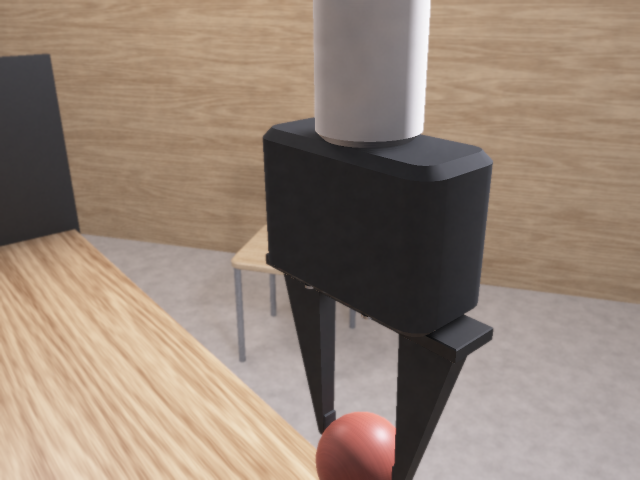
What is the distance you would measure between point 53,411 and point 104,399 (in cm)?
6.9

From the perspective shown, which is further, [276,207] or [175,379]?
[175,379]

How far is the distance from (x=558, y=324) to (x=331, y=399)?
268.3 centimetres

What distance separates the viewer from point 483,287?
10.034ft

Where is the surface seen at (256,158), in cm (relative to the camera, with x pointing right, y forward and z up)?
(-33.9, 316.4, 43.5)

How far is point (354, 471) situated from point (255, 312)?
2582 millimetres

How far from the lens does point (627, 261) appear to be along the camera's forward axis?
284.2 centimetres

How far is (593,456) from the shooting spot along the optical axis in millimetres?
1968

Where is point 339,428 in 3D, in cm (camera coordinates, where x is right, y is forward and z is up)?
(0.9, 28.1, -8.9)

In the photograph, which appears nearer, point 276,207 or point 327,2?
point 327,2

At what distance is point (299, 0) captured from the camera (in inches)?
109.82

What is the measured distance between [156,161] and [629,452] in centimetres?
264.6

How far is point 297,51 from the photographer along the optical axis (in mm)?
2884

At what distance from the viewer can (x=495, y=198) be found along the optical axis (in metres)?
2.898

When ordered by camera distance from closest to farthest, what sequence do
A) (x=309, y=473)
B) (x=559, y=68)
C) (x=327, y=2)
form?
1. (x=327, y=2)
2. (x=309, y=473)
3. (x=559, y=68)

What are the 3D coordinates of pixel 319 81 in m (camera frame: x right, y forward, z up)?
(0.000, 0.209, 0.056)

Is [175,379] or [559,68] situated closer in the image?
[175,379]

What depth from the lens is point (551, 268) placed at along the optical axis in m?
2.956

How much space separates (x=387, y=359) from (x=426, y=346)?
2313 millimetres

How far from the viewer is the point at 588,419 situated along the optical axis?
7.006 feet

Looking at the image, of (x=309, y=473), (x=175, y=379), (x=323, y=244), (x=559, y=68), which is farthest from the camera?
(x=559, y=68)

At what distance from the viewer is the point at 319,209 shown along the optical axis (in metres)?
0.226

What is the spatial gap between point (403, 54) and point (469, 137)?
274.3 centimetres
